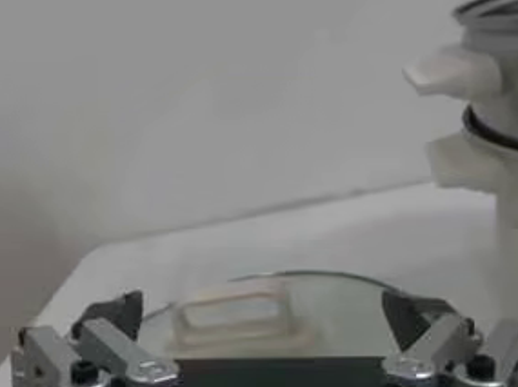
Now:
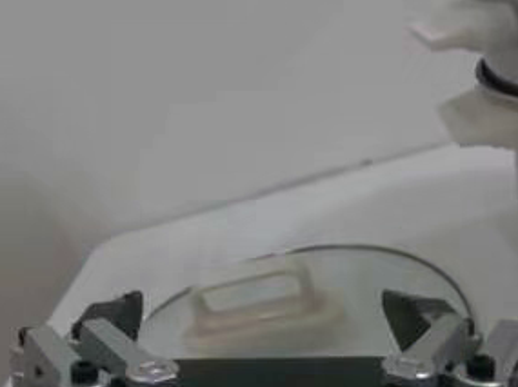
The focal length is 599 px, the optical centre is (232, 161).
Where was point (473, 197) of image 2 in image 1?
[457, 234]
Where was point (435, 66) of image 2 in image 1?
[423, 105]
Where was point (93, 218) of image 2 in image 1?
[85, 226]
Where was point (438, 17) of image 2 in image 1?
[427, 62]
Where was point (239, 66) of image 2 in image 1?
[239, 88]
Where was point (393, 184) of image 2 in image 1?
[381, 215]
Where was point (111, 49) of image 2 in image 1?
[116, 63]
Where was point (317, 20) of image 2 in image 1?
[318, 50]
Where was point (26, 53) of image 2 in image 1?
[33, 60]
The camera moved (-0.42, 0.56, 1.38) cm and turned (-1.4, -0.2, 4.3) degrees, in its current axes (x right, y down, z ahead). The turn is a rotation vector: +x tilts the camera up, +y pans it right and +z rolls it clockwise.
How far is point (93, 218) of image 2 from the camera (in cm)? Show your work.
In image 1: (85, 226)
Lens distortion: small
Without the rotation = (85, 226) rotated by (1.4, 0.2, -4.3) degrees = (92, 222)
Shift in y = 222 - 218 = 4 px, too small to triangulate
Estimated depth ≈ 78.3 cm
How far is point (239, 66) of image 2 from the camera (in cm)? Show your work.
In image 1: (239, 88)
Lens distortion: small
Without the rotation = (239, 88) rotated by (1.4, 0.2, -4.3) degrees = (235, 73)
Shift in y = 73 - 66 = 7 px, too small to triangulate
Estimated depth ≈ 70.4 cm
